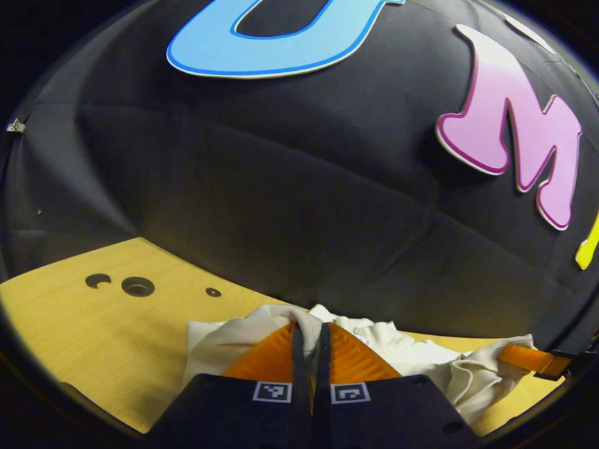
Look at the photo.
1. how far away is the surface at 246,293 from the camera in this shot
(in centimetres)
33.8
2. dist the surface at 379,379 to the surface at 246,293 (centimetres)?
30.4
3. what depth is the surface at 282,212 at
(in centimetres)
26.0
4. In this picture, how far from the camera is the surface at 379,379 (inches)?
2.5
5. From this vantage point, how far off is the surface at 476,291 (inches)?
10.0
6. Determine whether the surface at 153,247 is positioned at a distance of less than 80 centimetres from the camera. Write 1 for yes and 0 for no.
1
